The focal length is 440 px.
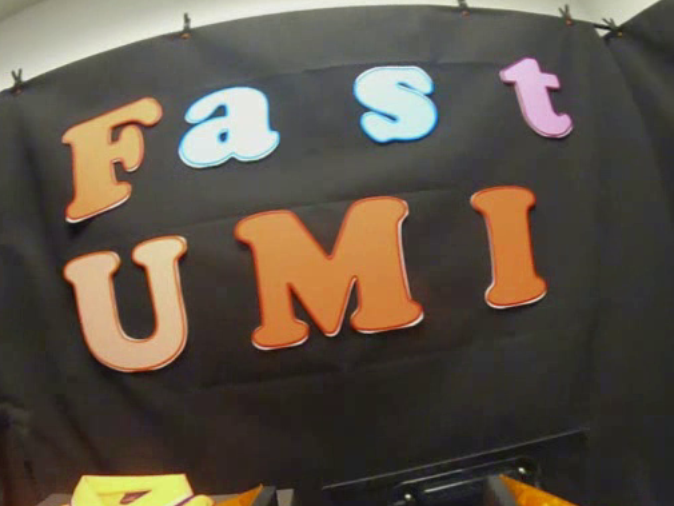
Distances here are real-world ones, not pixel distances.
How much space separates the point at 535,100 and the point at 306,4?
0.753m

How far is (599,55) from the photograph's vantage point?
1100 millimetres

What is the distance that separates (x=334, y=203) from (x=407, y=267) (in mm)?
234

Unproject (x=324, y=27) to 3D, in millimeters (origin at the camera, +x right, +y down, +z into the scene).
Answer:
(-51, -755, 1110)

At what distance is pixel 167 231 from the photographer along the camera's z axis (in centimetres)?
98.1

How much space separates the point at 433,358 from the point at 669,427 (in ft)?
2.680

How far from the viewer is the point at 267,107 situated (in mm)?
1053

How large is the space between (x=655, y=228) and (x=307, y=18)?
47.55 inches

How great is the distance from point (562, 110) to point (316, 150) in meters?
0.700

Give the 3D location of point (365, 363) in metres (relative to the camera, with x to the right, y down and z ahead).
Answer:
(0.060, 0.277, 0.929)

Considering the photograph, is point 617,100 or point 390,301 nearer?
point 390,301

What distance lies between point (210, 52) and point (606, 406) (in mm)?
1560

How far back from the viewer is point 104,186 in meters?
1.004

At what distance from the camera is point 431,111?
1.047 meters

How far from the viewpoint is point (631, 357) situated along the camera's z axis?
37.15 inches

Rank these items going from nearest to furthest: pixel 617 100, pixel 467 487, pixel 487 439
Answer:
pixel 467 487, pixel 487 439, pixel 617 100

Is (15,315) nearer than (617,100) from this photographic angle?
Yes

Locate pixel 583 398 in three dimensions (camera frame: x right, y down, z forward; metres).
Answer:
(0.633, 0.411, 0.933)

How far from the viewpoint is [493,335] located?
94.5cm

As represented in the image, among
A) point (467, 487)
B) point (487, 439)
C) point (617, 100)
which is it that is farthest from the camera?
point (617, 100)

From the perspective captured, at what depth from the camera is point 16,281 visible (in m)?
0.942

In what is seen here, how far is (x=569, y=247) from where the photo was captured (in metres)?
0.985
